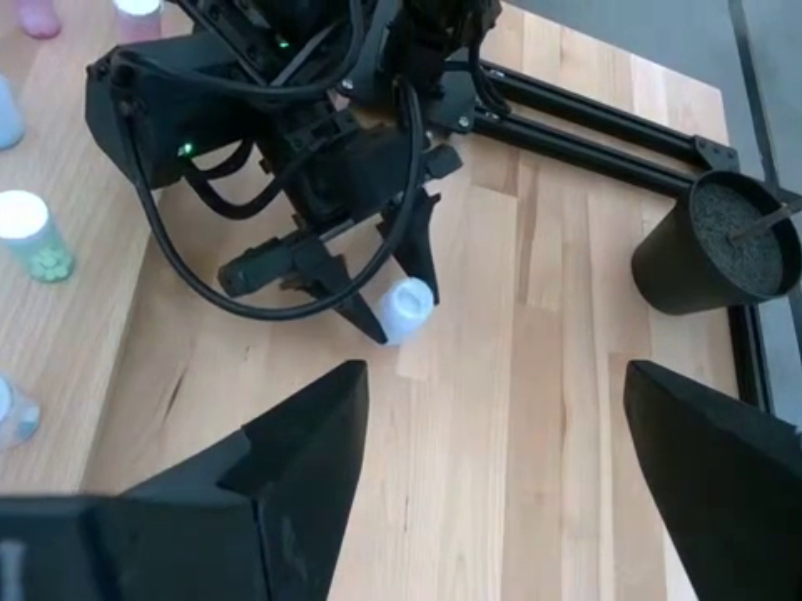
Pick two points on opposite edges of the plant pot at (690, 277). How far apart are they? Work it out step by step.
True span ≈ 10.4 cm
Opposite edges: (672, 211), (763, 301)
Span in the image = √((763 - 672)² + (301 - 211)²) = 128 px
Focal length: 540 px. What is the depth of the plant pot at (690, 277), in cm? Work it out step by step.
Depth = focal length × true span / span in the image = 540 × 10.4 / 128 = 43.9 cm
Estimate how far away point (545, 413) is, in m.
0.440
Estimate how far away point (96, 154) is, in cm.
34.5
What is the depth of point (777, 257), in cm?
47.8
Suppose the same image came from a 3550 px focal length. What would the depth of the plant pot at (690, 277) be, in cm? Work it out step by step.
Depth = focal length × true span / span in the image = 3550 × 10.4 / 128 = 288.4 cm
